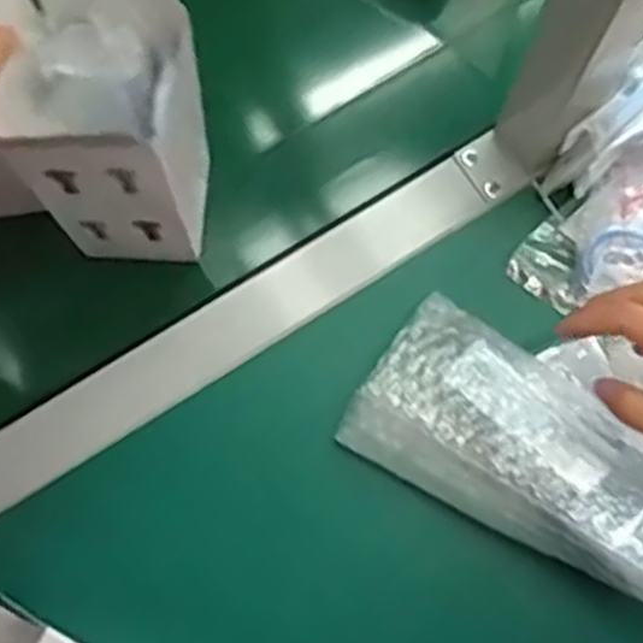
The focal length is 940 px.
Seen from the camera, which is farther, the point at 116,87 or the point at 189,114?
the point at 189,114

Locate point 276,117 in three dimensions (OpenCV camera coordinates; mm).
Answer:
(-46, -205, 939)

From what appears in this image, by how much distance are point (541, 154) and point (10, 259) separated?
357 mm

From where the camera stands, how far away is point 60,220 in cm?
52.1

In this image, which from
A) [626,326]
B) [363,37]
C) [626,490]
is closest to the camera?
[626,326]

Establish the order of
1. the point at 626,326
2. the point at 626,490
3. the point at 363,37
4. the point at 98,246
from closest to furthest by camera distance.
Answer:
the point at 626,326
the point at 626,490
the point at 98,246
the point at 363,37

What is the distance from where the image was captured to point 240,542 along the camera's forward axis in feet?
1.93

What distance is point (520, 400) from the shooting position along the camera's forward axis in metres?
0.51

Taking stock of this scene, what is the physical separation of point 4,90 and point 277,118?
22.10 inches

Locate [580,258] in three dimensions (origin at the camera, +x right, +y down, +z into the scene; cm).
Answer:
(15.7, -3.8, 56.8)

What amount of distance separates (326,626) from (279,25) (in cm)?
54.7

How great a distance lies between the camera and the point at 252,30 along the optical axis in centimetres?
86.8

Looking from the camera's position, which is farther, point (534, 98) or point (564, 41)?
point (534, 98)

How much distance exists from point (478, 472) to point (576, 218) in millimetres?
175

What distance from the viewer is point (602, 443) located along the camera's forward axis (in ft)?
1.65

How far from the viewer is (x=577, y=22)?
1.411 feet

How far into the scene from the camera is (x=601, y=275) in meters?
0.55

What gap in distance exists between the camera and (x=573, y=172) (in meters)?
0.54

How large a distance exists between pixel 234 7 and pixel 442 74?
0.24 metres

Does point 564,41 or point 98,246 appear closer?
point 564,41

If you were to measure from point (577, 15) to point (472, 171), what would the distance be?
0.564 feet

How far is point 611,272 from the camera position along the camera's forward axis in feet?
1.80

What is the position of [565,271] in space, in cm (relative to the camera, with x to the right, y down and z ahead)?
(14.8, -3.1, 57.0)
